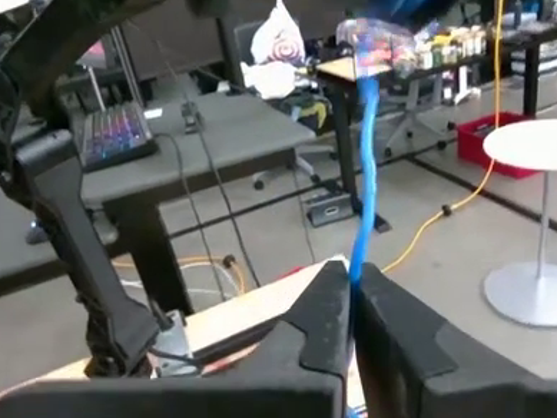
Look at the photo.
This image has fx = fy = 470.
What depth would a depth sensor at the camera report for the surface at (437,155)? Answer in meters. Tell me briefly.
The camera sees the surface at (437,155) at a depth of 3.05 meters.
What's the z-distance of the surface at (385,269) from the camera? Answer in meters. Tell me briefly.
The surface at (385,269) appears at a camera distance of 2.10 meters.
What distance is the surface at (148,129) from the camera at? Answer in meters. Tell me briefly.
The z-distance from the camera to the surface at (148,129) is 1.05 meters.
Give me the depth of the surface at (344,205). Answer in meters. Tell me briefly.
The estimated depth of the surface at (344,205) from the camera is 2.60 meters.
